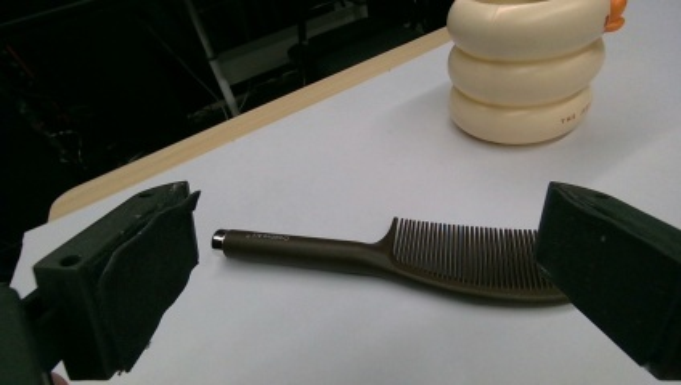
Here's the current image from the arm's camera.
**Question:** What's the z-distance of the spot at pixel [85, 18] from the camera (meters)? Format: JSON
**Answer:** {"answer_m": 1.281}

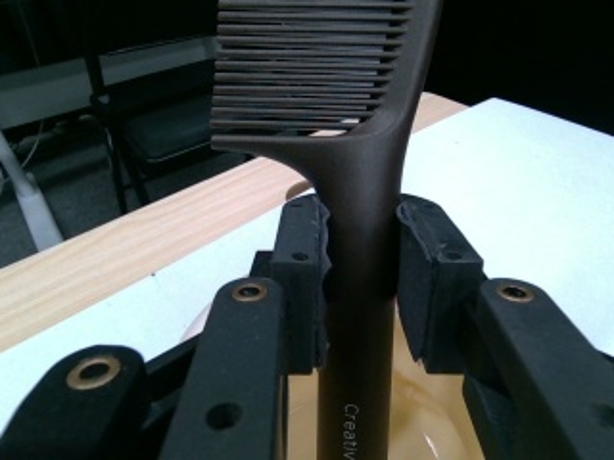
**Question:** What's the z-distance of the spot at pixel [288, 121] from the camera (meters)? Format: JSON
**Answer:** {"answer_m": 0.100}

